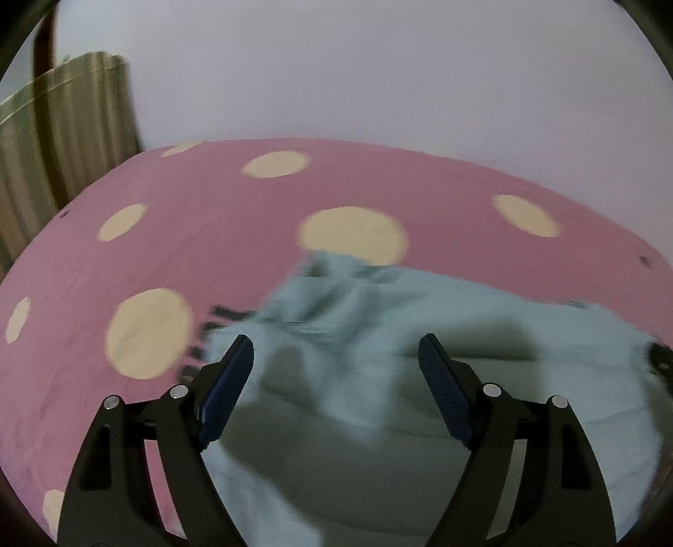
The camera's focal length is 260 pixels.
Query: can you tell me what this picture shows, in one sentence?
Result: two black gripper fingers are held over a pale blue-green padded fabric item lying on a pink cloth with cream spots, with a plain pale wall behind.
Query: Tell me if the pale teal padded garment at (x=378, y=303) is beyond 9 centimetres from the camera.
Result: Yes
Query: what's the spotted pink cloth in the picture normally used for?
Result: it looks like a sheet or cover, normally used to cover a bed or another surface.
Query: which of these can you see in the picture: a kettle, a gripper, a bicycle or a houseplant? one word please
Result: gripper
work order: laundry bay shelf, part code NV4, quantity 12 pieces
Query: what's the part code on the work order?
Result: the part code is NV4.
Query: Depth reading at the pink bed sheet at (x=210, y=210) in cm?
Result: Somewhere near 31.6 centimetres.
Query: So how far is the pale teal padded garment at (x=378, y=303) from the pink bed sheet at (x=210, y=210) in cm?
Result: It's about 26.3 centimetres.
